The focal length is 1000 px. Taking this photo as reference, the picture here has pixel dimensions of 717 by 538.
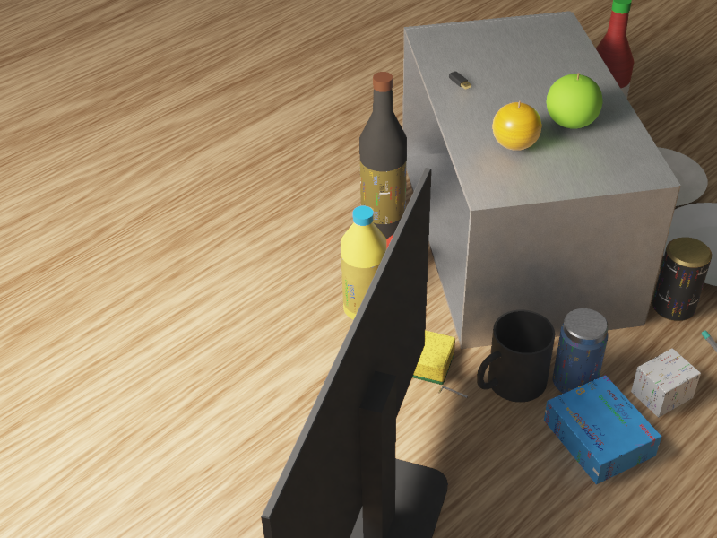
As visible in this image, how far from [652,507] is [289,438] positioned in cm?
49.4

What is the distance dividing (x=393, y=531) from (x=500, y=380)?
0.278 metres

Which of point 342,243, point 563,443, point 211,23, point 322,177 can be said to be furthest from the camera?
point 211,23

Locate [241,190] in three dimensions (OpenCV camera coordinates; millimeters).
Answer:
(-211, -141, 1801)

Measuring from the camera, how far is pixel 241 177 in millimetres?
1828

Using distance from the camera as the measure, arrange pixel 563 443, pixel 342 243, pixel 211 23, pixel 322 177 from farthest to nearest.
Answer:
pixel 211 23, pixel 322 177, pixel 342 243, pixel 563 443

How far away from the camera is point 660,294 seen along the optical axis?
1.528 metres

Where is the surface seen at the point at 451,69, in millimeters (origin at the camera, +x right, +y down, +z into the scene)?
(146, -315, 1577)

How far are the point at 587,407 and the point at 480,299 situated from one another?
21.3cm

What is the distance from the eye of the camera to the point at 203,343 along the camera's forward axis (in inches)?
60.25

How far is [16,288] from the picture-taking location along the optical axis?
162.8 centimetres

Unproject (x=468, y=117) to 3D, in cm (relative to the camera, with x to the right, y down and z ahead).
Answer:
(16.3, -22.4, 148.0)

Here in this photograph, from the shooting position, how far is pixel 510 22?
167.8 cm

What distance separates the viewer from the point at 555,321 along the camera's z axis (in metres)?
1.501

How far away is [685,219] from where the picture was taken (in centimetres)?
170.1

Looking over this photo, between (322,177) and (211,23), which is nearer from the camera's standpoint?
(322,177)

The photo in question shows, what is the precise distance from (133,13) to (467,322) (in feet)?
4.062

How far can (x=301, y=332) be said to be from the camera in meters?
1.544

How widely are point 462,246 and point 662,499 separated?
1.785 ft

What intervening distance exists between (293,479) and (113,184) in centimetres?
106.6

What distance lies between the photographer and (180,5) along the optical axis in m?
2.298

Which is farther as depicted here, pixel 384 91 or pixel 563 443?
pixel 384 91
